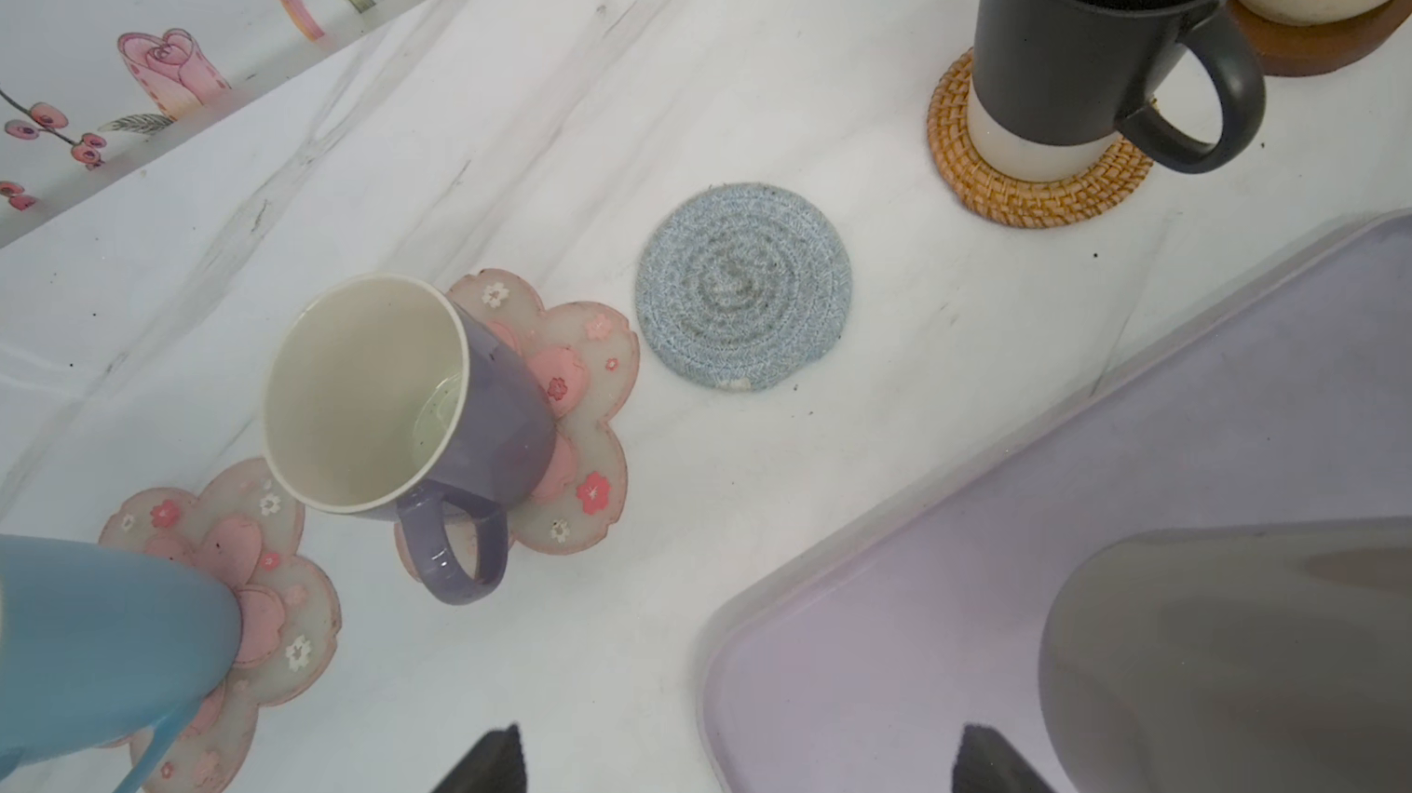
Which would survive longer if the image were gradually cropped from the left: the brown disc or the light blue cup? Answer: The brown disc.
To increase the gap between the brown disc and the light blue cup by moving only the brown disc, do I sweep it right or left in the image? Answer: Right.
Were the photo printed and hung upside down on a wall, which of the brown disc or the light blue cup would be seen nearer the floor? Answer: The brown disc.
